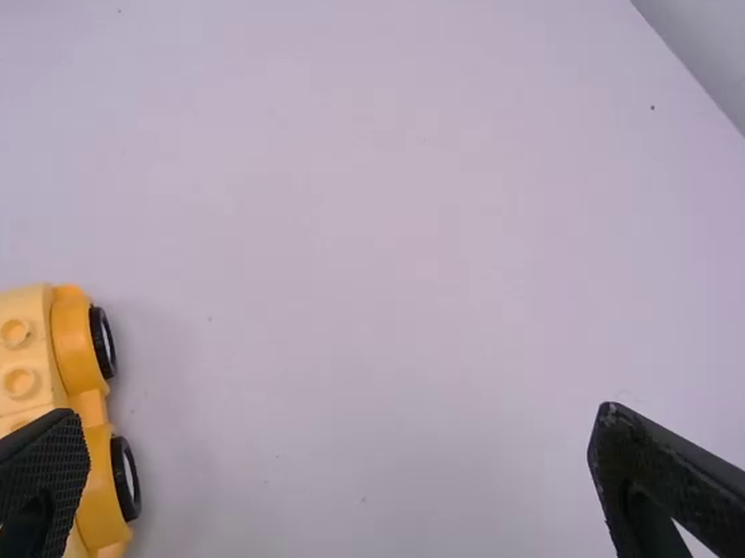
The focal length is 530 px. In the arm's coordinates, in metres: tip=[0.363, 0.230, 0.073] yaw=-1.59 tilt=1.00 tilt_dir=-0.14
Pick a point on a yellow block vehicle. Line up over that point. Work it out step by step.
Yellow block vehicle: at (2, 357)
Going straight down, the gripper lands at: (282, 494)
Error right in the picture ~ -0.091 m
Error up in the picture ~ 0.033 m
Picture right, in the arm's axes = (cos(yaw), sin(yaw)) = (cos(-1.59), sin(-1.59)) = (-0.019, -1.000)
Picture up, in the arm's axes = (-sin(yaw), cos(yaw)) = (1.000, -0.019)
Move = error right * picture right + error up * picture up = -0.091 * (-0.019, -1.000) + 0.033 * (1.000, -0.019) = (0.035, 0.090) m
Target = tip + move = (0.363, 0.230) + (0.035, 0.090) = (0.398, 0.320) m
Length of the move = sqrt(0.035**2 + 0.090**2) = 0.097 m
Lined up before the move (within 0.02 m)? 0.097 >= 0.02, so no
